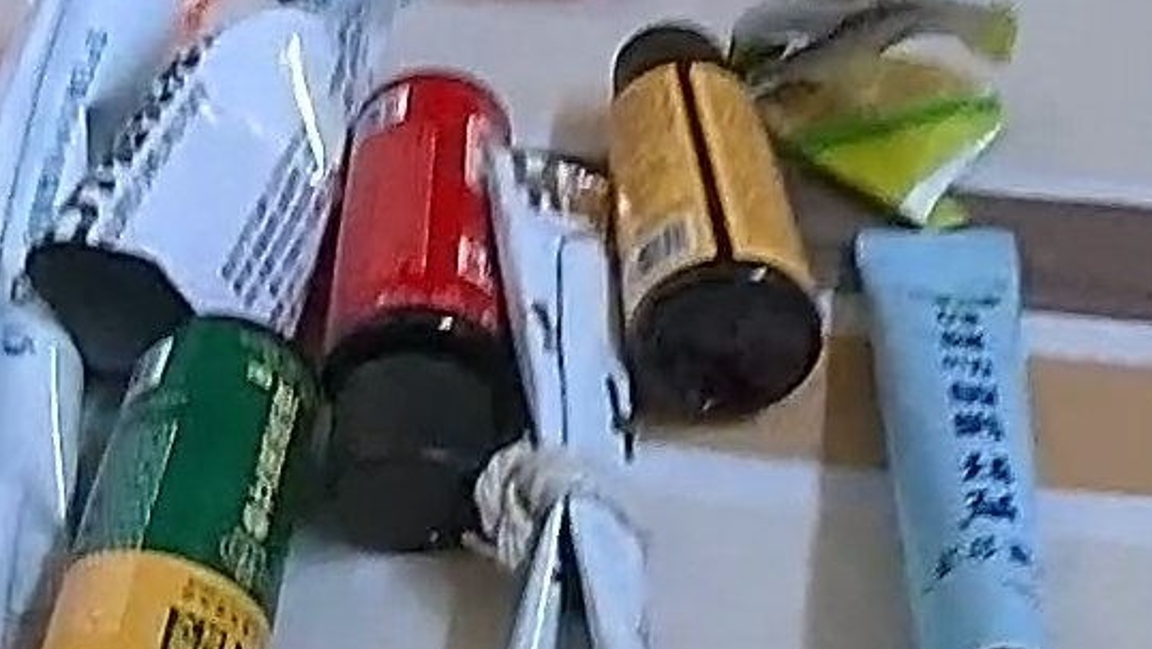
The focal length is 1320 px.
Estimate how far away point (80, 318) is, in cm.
15.3
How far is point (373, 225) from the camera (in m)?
0.163
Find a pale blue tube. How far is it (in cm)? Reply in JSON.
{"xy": [945, 298], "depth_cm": 17.0}
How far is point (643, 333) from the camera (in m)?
0.156
